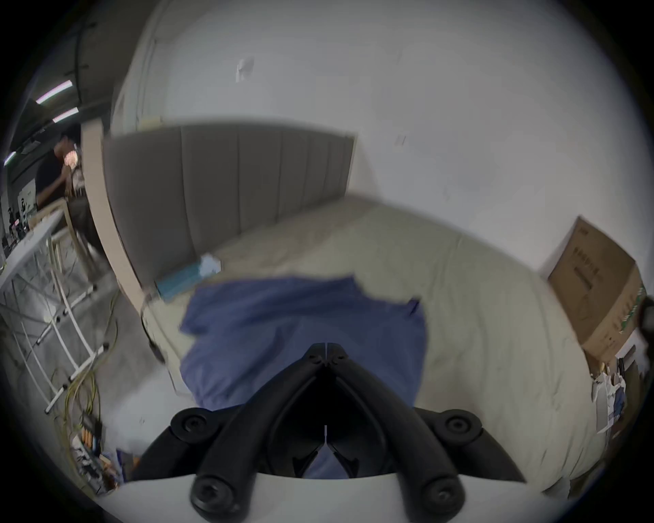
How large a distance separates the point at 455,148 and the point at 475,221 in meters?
0.42

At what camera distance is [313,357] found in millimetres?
91

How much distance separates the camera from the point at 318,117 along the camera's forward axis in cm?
102.7

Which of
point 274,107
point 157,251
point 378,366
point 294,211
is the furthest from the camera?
point 274,107

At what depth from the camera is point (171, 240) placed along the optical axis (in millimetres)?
345

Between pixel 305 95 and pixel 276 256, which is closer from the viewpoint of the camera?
pixel 276 256

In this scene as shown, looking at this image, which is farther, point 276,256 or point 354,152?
point 354,152

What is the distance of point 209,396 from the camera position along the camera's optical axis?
0.18 m

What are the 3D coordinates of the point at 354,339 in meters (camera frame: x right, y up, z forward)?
(0.043, -0.122, 0.290)

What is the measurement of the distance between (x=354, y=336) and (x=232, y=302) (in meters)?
0.22

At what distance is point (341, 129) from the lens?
1.01 m

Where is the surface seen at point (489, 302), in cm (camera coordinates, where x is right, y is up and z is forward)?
(47.0, -11.6, 42.4)

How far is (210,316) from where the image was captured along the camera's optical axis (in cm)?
28.6

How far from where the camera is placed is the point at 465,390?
0.23 metres

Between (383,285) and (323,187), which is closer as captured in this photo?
(383,285)

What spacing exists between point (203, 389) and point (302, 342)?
0.530ft

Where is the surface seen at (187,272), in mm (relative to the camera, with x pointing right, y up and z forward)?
(-323, -23, 371)

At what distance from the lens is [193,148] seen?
301 millimetres

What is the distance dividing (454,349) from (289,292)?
0.34 m

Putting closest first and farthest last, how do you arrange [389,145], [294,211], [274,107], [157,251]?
[157,251], [294,211], [389,145], [274,107]

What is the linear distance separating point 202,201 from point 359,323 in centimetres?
43.2

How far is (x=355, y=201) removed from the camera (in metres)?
0.94

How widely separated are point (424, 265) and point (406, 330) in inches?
11.18
